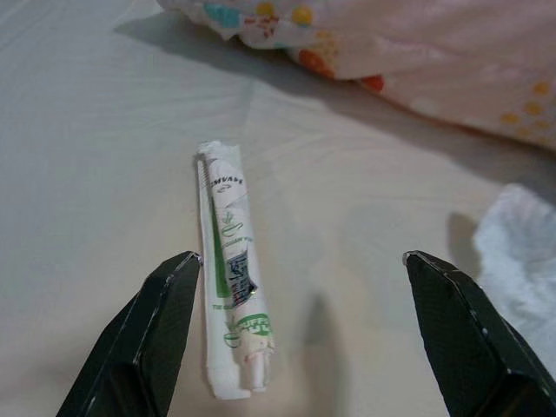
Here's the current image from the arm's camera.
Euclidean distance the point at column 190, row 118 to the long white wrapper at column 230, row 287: 161 mm
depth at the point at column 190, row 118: 284 mm
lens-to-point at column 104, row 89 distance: 318 mm
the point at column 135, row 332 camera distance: 73 mm
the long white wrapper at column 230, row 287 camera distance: 178 mm
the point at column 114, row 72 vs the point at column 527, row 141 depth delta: 132 mm
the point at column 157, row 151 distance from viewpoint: 260 mm
